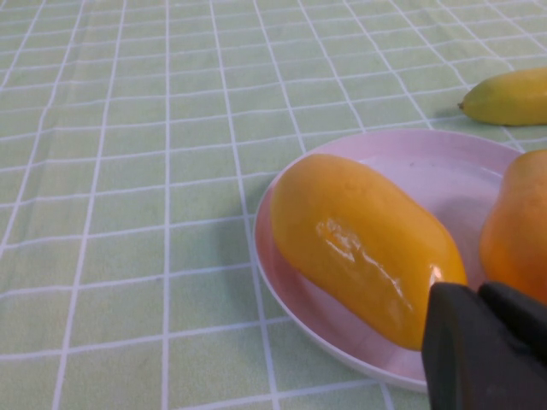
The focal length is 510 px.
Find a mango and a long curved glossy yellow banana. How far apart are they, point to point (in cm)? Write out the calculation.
Mango: pixel (348, 228), depth ≈ 23.3 cm
Long curved glossy yellow banana: pixel (511, 98), depth ≈ 35.6 cm
Offset in the image plane ≈ 15.5 cm
Depth offset = 35.6 - 23.3 = 12.3 cm
Total distance = √(offset in the image plane² + depth offset²) = √(15.5² + 12.3²) = 19.8 cm
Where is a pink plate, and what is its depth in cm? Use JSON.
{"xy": [450, 171], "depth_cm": 33.6}
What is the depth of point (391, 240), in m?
0.225
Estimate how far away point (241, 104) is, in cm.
41.8
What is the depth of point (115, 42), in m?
0.514
